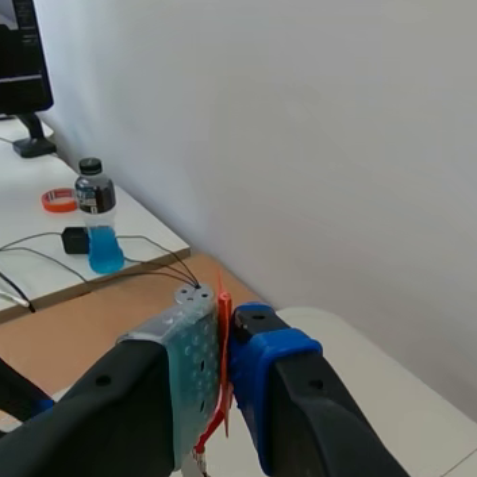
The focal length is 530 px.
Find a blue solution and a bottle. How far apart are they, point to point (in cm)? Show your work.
Blue solution: at (104, 253), depth ≈ 104.2 cm
Bottle: at (96, 192), depth ≈ 94.1 cm
Offset in the image plane ≈ 9.9 cm
Depth offset = 104.2 − 94.1 = 10.1 cm
Straight-line distance = √(offset in the image plane² + depth offset²) = √(9.9² + 10.1²) = 14.1 cm
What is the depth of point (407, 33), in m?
0.583
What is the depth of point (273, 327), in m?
0.114
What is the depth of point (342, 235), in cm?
78.5
